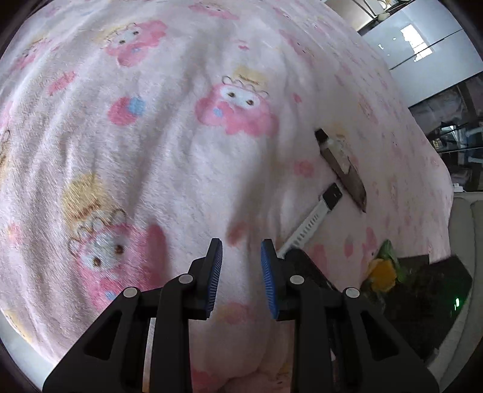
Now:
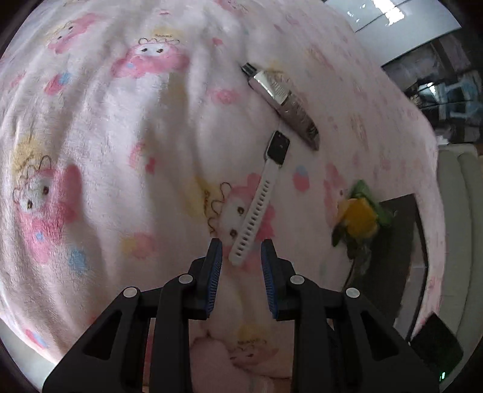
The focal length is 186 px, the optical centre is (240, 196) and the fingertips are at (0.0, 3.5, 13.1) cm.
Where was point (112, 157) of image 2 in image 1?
[206, 226]
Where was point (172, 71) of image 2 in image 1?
[267, 138]
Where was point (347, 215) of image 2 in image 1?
[374, 273]
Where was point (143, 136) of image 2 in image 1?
[243, 212]
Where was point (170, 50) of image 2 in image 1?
[262, 106]
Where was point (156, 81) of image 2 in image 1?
[254, 147]
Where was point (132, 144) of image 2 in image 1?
[230, 219]
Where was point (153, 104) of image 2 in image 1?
[252, 177]
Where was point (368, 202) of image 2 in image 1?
[391, 263]
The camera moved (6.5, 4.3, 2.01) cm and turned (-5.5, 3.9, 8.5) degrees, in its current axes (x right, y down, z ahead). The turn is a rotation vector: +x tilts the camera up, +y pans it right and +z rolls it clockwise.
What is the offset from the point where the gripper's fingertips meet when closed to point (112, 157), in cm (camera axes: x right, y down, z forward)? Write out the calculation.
Match in image 1: (206, 226)
Lens distortion: too large to triangulate
Depth by eye ≈ 11.3 cm
Right of the camera ≈ -9.5 cm
Down from the camera ≈ -3.0 cm
From the fingertips = (right, down, depth) - fingertips = (-9.5, -3.0, 11.3) - (0.0, 3.5, 13.1) = (-9.5, -6.5, -1.8) cm
Between the fingers? no
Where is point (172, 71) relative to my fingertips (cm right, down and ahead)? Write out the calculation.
Match in image 1: (267, 138)
Lens distortion: too large to triangulate
Depth by eye ≈ 13.7 cm
Right of the camera ≈ -6.4 cm
Down from the camera ≈ -11.7 cm
From the fingertips = (right, down, depth) - fingertips = (-6.4, -11.7, 13.7) - (0.0, 3.5, 13.1) = (-6.4, -15.2, 0.6) cm
Between the fingers? no
